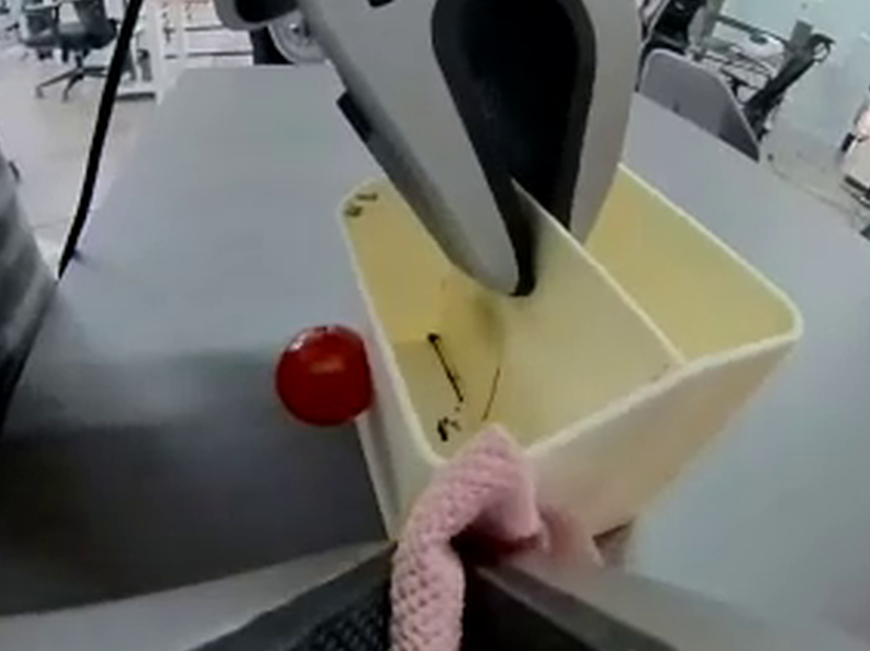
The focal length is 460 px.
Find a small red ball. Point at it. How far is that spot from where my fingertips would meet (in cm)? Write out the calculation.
Where the fingertips would meet: pixel (414, 527), depth: about 10.7 cm
Small red ball: pixel (325, 365), depth: about 15.2 cm
Forward = object depth - fingertip depth = 15.2 - 10.7 = 4.5 cm
Right of the fingertips: about -3.2 cm
Down from the fingertips: about -3.4 cm
Total distance = sqrt(forward^2 + right^2 + down^2) = sqrt(4.5^2 + (-3.2)^2 + (-3.4)^2) = 6.5 cm
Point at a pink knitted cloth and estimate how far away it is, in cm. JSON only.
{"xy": [482, 492], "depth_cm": 9.4}
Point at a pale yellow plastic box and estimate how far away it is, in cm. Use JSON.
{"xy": [649, 334], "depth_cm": 9.4}
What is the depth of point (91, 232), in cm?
26.0
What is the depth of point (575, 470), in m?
0.110
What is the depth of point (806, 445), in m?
0.207
